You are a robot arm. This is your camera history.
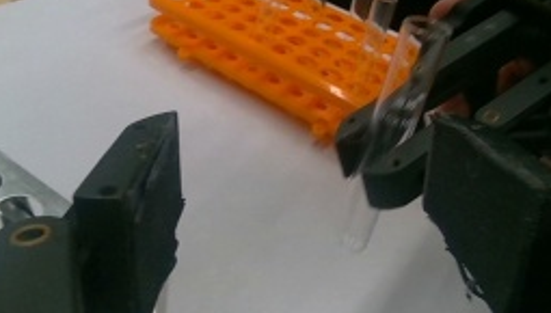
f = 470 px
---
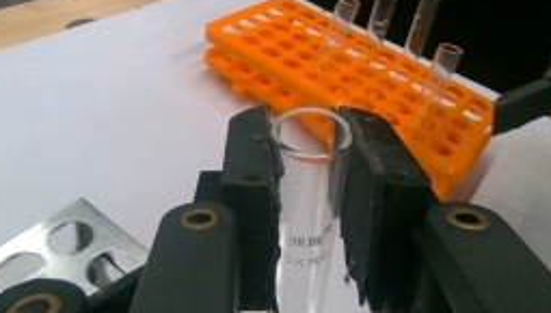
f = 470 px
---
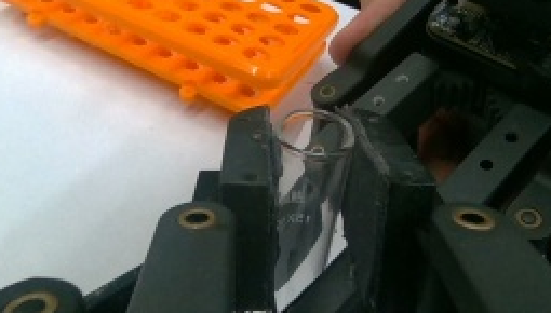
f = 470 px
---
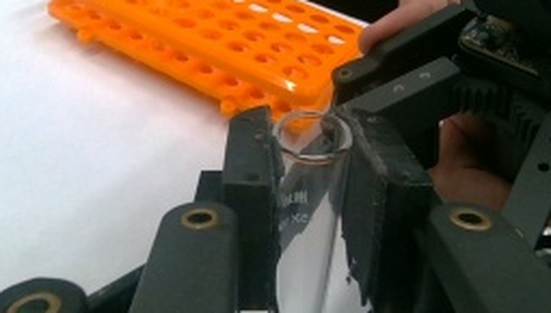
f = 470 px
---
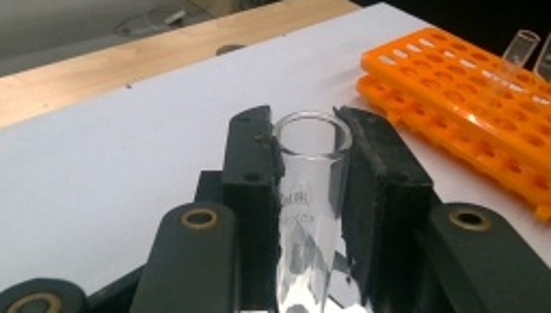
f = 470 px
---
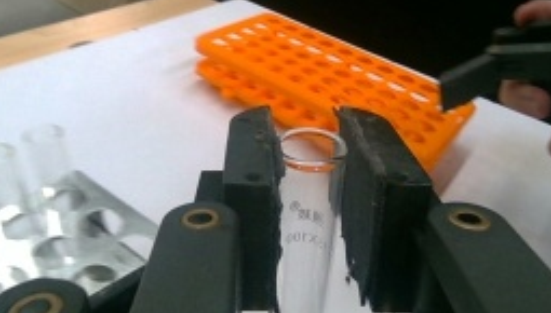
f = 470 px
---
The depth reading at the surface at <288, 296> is 10.0 cm.
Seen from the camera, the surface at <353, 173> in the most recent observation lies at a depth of 9.4 cm.
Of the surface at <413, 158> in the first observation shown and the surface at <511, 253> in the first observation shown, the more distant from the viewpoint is the surface at <413, 158> in the first observation shown.
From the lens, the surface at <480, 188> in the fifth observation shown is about 37.6 cm away.
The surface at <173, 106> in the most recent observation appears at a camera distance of 42.8 cm.
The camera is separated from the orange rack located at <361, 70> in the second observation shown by 40.2 cm.
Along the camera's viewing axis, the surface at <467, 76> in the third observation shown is 13.3 cm out.
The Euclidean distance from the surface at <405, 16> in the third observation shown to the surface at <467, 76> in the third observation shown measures 2.6 cm.
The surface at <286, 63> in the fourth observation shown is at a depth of 31.2 cm.
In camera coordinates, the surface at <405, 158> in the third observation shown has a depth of 8.7 cm.
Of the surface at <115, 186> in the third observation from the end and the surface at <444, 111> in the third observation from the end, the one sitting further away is the surface at <115, 186> in the third observation from the end.
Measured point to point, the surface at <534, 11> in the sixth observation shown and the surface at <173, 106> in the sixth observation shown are 29.2 cm apart.
